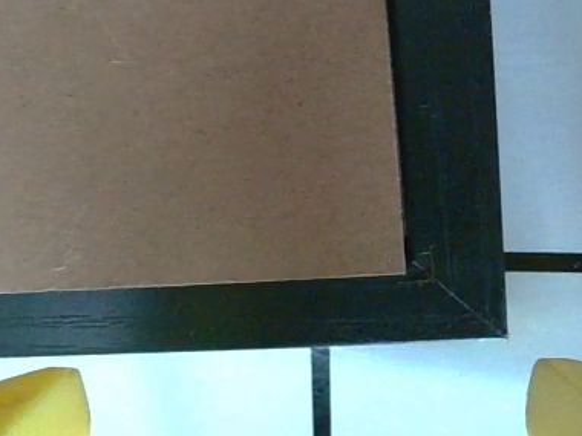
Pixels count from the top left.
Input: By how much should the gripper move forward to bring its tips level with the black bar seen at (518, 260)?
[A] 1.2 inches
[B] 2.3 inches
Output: [A]
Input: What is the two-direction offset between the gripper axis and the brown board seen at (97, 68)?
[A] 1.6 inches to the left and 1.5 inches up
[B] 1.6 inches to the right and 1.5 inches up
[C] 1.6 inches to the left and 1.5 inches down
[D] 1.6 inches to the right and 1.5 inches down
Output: [A]
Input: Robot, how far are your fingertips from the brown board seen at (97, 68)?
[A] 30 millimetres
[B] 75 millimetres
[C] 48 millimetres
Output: [B]
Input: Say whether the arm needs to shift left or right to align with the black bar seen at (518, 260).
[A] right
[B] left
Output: [A]
